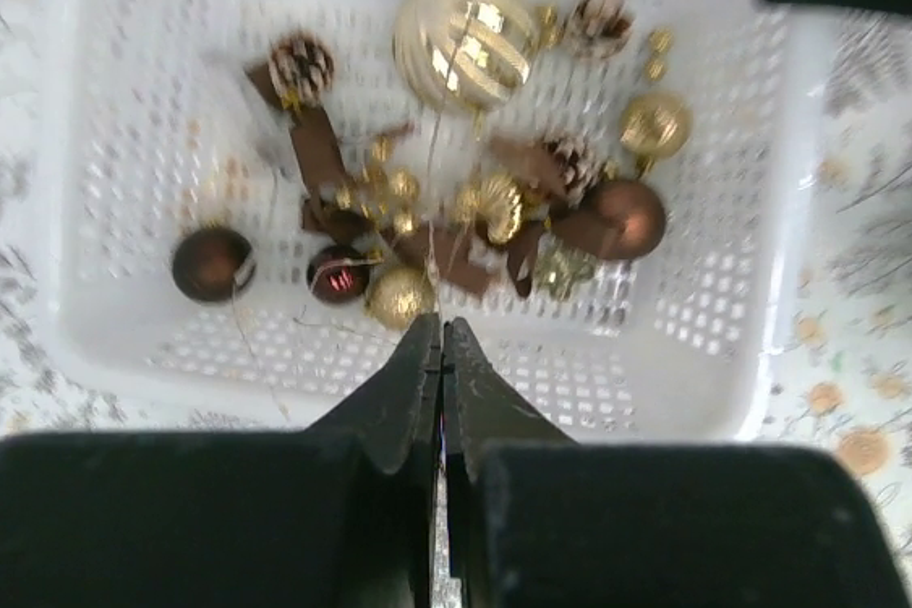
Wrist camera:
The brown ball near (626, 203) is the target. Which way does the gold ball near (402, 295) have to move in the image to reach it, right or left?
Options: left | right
right
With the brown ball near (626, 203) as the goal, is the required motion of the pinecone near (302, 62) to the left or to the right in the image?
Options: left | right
right
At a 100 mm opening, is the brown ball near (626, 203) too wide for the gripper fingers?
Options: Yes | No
No
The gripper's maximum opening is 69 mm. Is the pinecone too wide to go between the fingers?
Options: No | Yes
No
